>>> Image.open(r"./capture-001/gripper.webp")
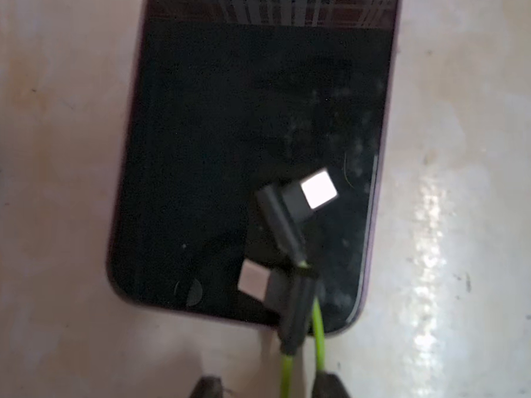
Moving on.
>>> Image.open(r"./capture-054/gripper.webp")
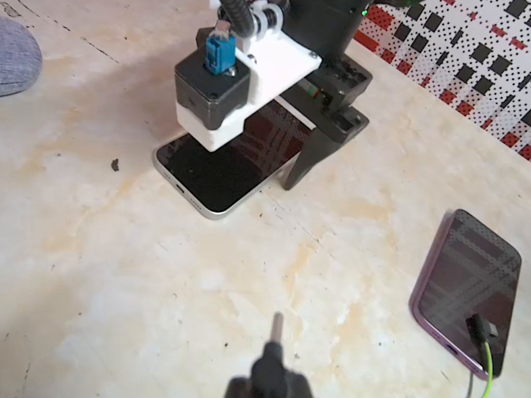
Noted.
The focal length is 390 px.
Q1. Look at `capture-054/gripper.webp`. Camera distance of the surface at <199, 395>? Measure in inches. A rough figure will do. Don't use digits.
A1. nine inches

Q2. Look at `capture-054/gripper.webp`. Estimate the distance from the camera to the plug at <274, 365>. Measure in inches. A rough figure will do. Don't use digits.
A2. four inches

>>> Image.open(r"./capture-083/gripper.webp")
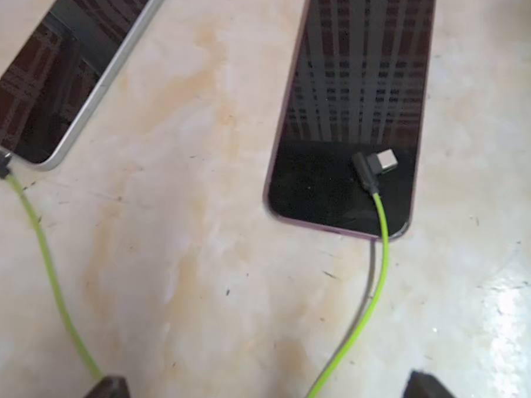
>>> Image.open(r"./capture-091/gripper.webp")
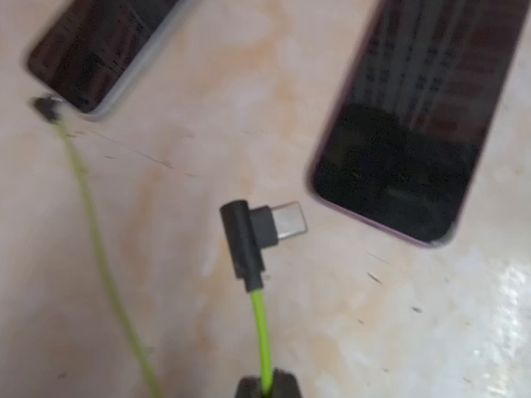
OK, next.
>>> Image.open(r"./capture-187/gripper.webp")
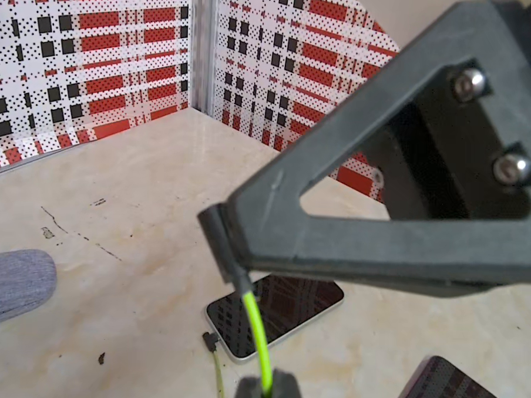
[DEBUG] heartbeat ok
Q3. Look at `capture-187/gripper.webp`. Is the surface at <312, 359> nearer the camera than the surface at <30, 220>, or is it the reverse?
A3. the surface at <312, 359>

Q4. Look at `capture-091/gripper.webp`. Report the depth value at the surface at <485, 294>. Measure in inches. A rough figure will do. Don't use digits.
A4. seven inches

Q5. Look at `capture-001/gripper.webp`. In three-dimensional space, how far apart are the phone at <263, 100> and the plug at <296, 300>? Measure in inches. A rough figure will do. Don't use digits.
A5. two inches

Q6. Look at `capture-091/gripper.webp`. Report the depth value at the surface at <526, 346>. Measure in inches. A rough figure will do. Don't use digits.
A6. seven inches

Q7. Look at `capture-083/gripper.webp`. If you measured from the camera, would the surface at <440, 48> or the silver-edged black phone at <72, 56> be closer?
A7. the surface at <440, 48>

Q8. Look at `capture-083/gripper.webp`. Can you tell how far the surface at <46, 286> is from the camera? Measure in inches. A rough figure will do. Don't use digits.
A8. eight inches

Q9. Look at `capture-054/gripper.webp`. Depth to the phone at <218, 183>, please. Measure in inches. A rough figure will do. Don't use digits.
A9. twelve inches

